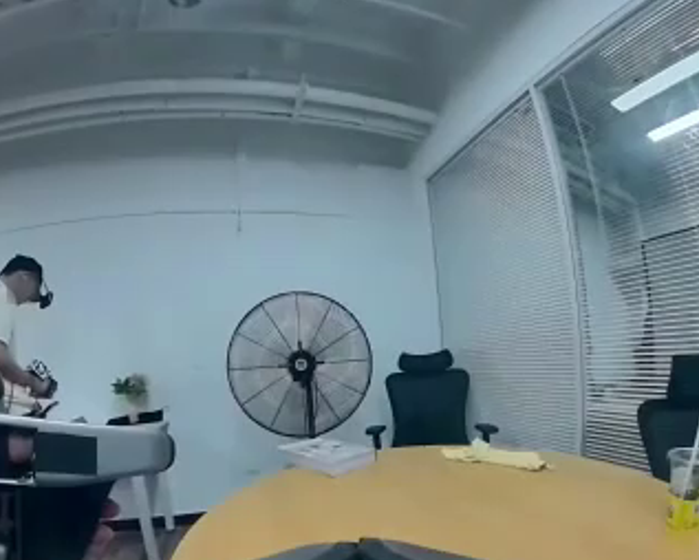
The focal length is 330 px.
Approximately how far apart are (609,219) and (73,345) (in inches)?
115.61

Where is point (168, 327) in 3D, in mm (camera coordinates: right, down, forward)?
(-1159, 258, 1991)

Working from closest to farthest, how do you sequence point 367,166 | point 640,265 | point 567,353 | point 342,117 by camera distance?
point 640,265 → point 567,353 → point 342,117 → point 367,166

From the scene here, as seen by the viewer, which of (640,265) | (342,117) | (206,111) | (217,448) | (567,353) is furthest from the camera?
(342,117)

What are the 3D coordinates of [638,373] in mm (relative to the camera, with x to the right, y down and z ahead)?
(1094, 287, 976)

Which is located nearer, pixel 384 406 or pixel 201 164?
pixel 384 406

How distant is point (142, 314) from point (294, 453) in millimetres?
1645

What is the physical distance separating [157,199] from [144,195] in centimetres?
10.3

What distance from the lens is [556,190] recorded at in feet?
4.659

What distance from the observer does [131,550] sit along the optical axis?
1.325 m

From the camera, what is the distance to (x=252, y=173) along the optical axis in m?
2.449

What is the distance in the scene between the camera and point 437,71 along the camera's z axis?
2.378m

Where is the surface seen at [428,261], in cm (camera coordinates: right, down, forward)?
(57.4, -14.8, 243.3)

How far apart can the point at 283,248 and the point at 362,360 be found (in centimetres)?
102.2

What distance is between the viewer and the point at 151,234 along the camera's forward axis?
2.115 metres

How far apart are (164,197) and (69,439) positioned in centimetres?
246.5

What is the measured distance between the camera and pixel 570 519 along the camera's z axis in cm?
39.5

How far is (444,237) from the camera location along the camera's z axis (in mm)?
2302

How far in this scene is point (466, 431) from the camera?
1670mm

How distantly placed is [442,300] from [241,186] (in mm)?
1628

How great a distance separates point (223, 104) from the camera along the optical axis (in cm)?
207.0

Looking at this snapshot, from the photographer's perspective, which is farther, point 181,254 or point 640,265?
point 181,254

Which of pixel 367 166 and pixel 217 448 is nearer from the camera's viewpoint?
pixel 217 448
